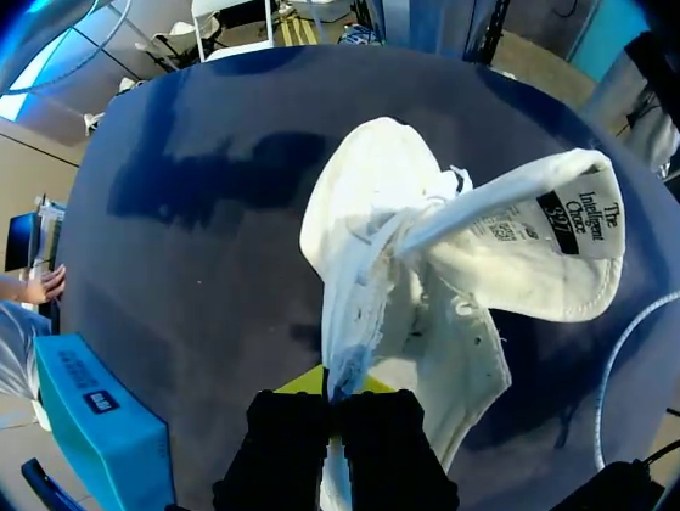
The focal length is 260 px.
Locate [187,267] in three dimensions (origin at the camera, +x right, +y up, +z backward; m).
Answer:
(-0.195, -0.013, -0.289)

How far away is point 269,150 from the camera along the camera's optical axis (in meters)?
0.290

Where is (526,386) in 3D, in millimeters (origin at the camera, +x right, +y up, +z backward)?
(205, -140, -199)

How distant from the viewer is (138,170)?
13.58 inches

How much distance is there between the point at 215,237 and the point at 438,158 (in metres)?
0.272

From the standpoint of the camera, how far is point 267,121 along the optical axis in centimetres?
29.9

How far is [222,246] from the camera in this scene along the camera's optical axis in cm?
28.2

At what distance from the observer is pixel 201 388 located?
10.34 inches

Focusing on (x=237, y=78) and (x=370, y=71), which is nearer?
(x=370, y=71)

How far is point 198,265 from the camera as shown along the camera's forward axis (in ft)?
0.937

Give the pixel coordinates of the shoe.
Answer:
(438, 273)

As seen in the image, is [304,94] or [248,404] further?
[304,94]

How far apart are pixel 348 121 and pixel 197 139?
0.231 metres

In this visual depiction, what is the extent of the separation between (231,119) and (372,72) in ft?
0.685

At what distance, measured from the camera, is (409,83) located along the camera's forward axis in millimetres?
272

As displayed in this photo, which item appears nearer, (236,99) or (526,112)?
(526,112)

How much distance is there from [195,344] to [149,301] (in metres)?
0.111

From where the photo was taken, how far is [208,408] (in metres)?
0.257
